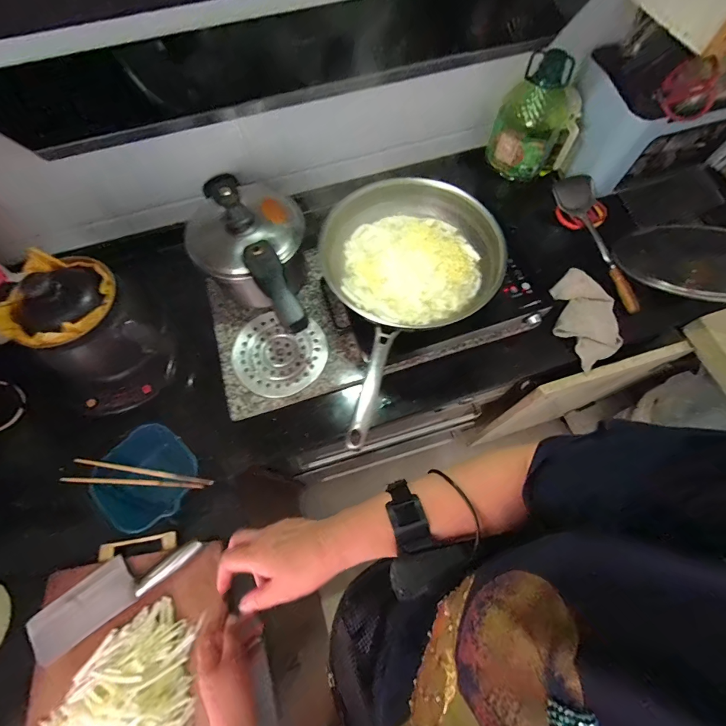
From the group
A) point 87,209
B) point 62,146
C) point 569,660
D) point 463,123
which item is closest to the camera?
point 569,660

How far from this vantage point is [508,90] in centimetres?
73.2

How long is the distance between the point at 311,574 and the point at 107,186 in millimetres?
777

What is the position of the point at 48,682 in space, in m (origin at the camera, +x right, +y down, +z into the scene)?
(-0.459, 0.466, 0.523)

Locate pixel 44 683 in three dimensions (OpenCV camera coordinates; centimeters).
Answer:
(-46.7, 46.9, 52.4)

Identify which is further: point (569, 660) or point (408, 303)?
point (408, 303)

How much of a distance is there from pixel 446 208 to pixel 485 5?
37.6cm

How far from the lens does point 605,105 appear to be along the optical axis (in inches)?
30.60

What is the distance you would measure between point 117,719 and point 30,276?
0.650 metres

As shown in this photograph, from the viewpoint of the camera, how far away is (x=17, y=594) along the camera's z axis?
59.7 centimetres

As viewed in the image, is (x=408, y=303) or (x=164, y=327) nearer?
(x=408, y=303)

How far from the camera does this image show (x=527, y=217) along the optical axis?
3.051 feet

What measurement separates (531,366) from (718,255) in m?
0.496

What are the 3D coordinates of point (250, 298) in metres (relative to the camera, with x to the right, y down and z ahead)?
(-0.230, -0.132, 0.737)

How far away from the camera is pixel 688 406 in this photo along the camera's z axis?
3.201 ft

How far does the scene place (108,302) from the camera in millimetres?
573

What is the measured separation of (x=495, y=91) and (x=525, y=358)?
567 millimetres

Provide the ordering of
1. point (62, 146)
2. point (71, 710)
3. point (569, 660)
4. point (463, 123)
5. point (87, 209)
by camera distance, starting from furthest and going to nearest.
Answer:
point (463, 123) → point (87, 209) → point (62, 146) → point (71, 710) → point (569, 660)

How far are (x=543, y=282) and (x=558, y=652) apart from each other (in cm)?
91.8

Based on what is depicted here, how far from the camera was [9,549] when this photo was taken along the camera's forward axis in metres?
0.609

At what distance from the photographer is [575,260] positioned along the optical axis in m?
0.870

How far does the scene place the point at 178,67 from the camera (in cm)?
64.3

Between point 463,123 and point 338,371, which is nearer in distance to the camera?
point 338,371
